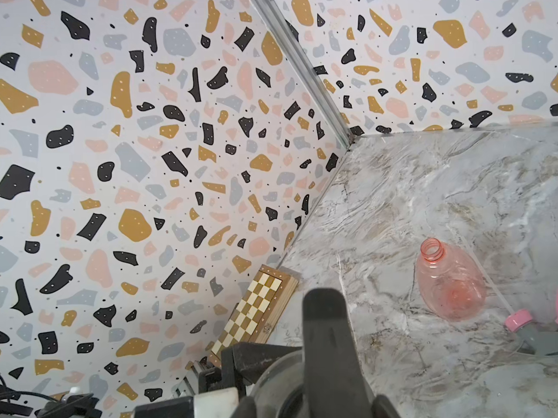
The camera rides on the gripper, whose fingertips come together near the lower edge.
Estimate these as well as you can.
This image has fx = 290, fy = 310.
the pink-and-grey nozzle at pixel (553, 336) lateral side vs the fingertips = right
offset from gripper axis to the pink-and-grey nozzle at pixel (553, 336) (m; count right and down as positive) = 0.283, 0.159
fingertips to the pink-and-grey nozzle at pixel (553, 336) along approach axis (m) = 0.206
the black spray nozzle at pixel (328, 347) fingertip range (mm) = 24
